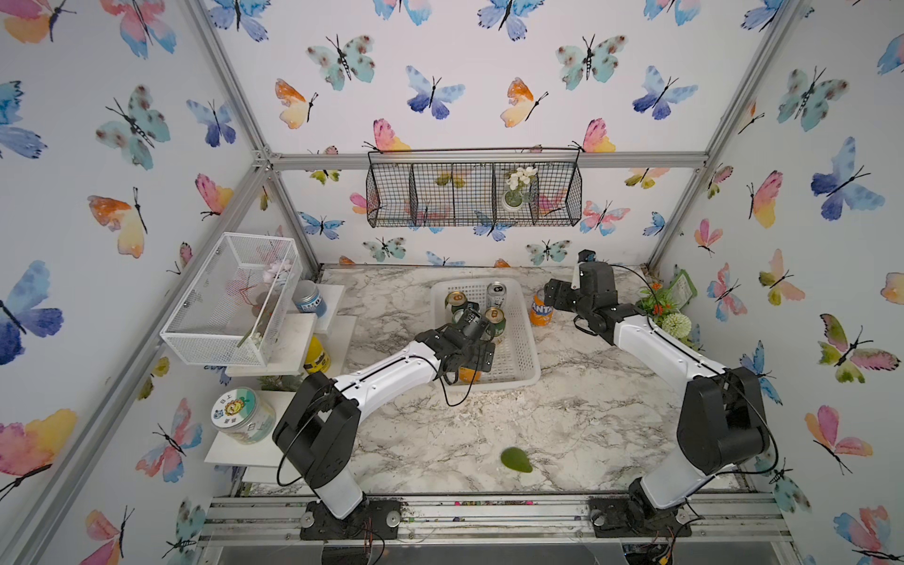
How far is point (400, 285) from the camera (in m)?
1.194
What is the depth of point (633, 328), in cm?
60.7
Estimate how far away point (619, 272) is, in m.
1.224
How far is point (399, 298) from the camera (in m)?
1.149
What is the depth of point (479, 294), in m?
0.987
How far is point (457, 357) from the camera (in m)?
0.636
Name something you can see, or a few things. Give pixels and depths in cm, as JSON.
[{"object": "orange Fanta can", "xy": [541, 314], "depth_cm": 102.3}, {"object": "silver drink can", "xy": [496, 291], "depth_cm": 97.5}, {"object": "potted flower plant", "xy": [654, 302], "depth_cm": 92.0}, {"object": "white flowers in vase", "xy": [519, 181], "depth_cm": 90.5}]
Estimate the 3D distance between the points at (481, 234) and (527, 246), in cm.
16.2
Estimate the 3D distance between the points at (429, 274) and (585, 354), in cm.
57.0
